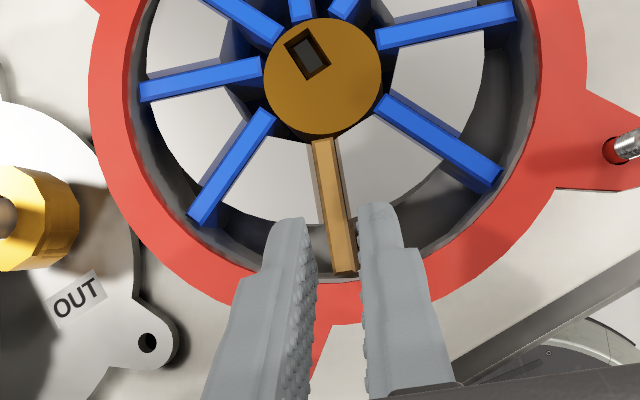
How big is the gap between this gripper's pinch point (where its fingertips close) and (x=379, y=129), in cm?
4.9

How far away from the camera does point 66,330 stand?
0.245 m

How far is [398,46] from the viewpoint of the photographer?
0.183 metres

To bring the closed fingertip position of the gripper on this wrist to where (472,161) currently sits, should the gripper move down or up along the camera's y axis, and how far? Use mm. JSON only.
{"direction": "up", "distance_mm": 25}

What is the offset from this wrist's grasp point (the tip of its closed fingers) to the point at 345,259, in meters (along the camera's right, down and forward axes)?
(0.004, 0.009, 0.026)

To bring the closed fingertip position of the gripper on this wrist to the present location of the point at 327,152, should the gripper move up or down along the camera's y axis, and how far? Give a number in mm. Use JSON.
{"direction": "up", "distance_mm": 29}

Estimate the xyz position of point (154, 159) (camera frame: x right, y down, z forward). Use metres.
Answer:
(-0.067, -0.016, 0.201)

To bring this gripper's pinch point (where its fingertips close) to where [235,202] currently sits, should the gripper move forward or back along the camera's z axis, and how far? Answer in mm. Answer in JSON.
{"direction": "forward", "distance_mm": 33}

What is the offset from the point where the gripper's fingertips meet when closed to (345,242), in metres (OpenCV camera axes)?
(0.004, 0.003, 0.027)

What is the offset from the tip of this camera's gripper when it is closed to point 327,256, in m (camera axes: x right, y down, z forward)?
(-0.002, 0.012, 0.061)

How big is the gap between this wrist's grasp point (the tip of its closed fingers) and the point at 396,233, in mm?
28

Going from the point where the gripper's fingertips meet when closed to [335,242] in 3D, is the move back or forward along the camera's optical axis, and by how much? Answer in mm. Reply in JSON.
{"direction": "forward", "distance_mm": 27}

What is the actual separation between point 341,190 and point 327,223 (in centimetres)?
1.3

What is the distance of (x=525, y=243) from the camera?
22.3cm

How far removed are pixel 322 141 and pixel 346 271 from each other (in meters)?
0.048

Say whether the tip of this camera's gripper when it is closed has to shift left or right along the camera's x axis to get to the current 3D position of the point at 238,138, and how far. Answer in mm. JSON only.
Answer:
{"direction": "left", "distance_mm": 36}

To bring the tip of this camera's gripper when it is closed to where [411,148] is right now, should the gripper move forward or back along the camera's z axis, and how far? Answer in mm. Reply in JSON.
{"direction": "forward", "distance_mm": 25}

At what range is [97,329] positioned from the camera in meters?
0.242

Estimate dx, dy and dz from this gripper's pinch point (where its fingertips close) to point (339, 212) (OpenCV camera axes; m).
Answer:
(0.002, -0.007, 0.028)
